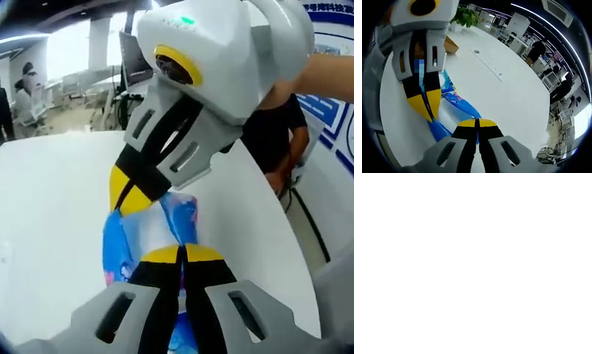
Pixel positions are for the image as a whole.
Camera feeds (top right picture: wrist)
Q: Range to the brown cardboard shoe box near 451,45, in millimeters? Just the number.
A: 295
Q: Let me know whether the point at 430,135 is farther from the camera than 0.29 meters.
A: Nope
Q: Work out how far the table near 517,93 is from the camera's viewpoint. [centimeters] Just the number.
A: 34.6
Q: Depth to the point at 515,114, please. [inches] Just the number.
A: 10.6
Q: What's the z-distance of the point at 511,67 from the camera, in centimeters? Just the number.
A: 48.6
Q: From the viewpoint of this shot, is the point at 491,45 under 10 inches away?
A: Nope
